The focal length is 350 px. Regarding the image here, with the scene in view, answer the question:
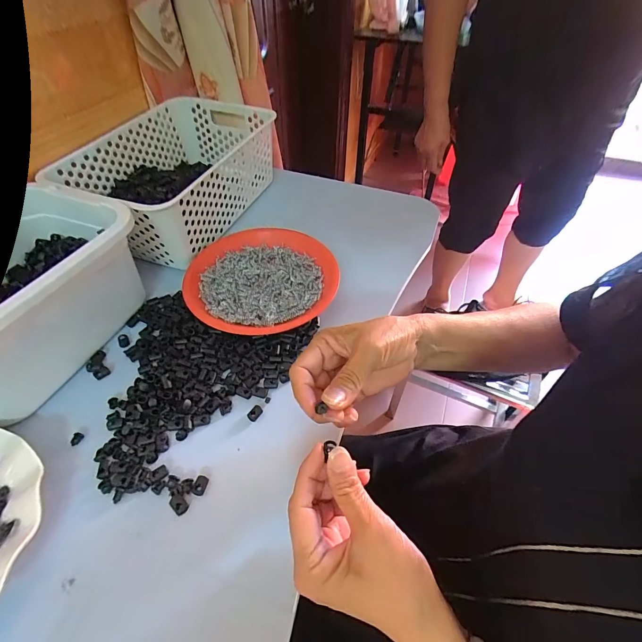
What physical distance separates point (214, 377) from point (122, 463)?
111mm

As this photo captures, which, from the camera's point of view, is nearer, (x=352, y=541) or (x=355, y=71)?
(x=352, y=541)

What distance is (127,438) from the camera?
326 mm

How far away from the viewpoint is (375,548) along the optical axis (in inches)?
8.33

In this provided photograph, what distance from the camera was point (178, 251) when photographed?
0.460 m

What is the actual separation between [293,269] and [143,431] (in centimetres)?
26.3

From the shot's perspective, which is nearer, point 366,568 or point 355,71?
point 366,568

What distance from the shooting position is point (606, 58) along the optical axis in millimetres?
580

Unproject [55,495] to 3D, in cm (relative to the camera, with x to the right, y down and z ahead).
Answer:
(-22.1, 14.5, 28.9)

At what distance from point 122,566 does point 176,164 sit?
1.978 feet

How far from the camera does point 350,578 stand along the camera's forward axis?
20.9 cm

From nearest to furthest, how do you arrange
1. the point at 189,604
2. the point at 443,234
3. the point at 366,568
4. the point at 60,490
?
the point at 366,568 → the point at 189,604 → the point at 60,490 → the point at 443,234

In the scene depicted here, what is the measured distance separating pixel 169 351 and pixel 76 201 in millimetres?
203

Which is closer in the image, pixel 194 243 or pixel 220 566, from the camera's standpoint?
pixel 220 566

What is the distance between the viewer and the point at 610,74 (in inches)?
24.22

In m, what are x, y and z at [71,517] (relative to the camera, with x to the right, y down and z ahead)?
(-0.201, 0.158, 0.280)

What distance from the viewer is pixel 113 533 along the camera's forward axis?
0.908ft

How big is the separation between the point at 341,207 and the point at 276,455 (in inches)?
18.18

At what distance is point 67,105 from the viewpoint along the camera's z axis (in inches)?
21.33

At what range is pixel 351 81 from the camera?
4.369 ft

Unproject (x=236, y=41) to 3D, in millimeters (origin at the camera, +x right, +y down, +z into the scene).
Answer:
(-133, -439, 546)

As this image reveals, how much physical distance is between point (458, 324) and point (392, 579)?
21.2 cm

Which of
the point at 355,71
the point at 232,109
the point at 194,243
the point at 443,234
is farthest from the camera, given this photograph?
the point at 355,71
